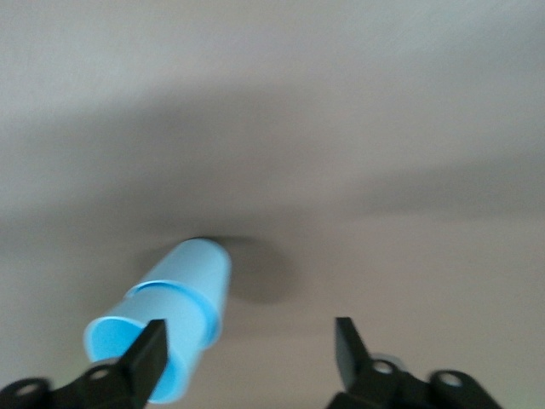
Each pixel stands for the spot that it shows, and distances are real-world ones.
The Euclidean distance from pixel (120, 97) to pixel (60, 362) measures 37 cm.
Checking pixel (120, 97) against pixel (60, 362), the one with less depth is pixel (120, 97).
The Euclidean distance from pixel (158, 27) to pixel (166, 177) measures 12 cm.
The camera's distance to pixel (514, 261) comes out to 29 cm.
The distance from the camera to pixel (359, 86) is 25 cm.
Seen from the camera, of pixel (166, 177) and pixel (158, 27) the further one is pixel (166, 177).
